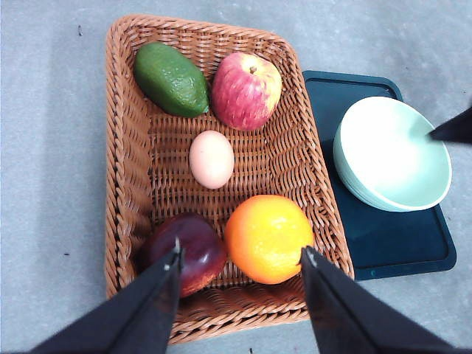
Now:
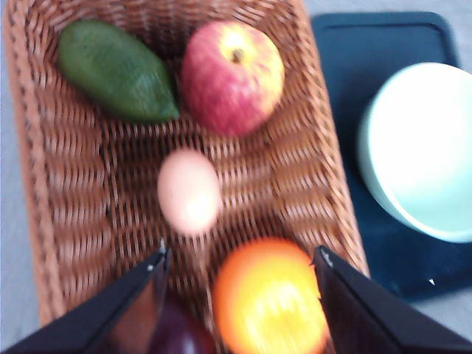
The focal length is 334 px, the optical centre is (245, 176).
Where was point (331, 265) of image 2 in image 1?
on the gripper
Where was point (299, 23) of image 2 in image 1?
[292, 62]
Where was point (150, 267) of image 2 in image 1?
on the gripper
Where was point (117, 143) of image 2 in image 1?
[161, 129]
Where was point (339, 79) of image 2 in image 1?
[319, 110]
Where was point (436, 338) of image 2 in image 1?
on the gripper
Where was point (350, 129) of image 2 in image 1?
[328, 144]
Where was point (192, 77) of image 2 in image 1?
[222, 79]
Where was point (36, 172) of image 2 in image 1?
[117, 120]
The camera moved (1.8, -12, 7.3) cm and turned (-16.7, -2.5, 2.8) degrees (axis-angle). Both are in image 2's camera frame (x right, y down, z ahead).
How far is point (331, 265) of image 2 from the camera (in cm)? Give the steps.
Match in image 1: it moves with the camera, so can't triangulate
Depth ≈ 10.9 cm
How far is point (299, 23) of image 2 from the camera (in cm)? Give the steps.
Match in image 1: (292, 62)
Lens distortion: small
Corrected for the turn = (292, 62) rotated by (16.7, 2.5, -2.8) degrees = (307, -67)
Shift in y = -67 − 23 = -90 px
Pixels from centre = -67 − 176 = -243 px
Depth = (focal length × move down − pixels from centre × move ahead) / shift = (334 × (-12) − (-243) × 7.3) / (-90) = (-4008 − (-1773.9)) / (-90) = -2234.1 / (-90) = 24.8 cm
